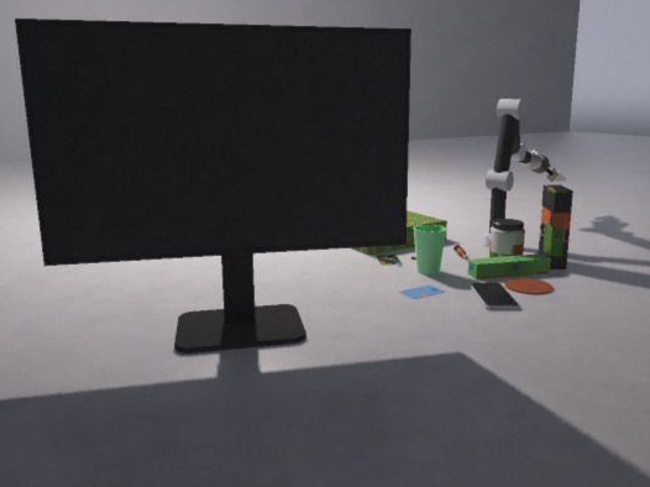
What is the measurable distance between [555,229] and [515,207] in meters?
0.797

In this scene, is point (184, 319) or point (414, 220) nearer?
point (184, 319)

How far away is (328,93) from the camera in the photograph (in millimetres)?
980

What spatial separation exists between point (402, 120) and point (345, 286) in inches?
16.47

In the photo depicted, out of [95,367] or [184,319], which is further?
[184,319]

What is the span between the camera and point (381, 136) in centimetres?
101.5

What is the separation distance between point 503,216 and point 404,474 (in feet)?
3.421

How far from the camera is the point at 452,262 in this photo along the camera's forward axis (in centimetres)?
144.5

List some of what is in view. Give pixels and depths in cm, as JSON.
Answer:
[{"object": "jar", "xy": [507, 237], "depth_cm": 138.1}, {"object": "coaster", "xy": [528, 286], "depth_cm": 125.3}, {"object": "box", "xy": [508, 266], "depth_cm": 132.2}, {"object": "phone", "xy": [494, 297], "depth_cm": 117.6}]

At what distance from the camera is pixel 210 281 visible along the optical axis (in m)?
1.327

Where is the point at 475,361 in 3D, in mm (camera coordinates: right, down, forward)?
(237, 186, 918)

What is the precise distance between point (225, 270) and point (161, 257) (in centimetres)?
11.0

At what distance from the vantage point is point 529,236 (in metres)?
1.693

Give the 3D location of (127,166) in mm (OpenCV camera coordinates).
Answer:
(-317, -124, 951)

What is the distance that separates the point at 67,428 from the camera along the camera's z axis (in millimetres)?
760

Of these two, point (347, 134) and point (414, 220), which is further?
point (414, 220)

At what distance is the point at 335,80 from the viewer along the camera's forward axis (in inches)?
38.46

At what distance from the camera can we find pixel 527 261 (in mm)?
1330
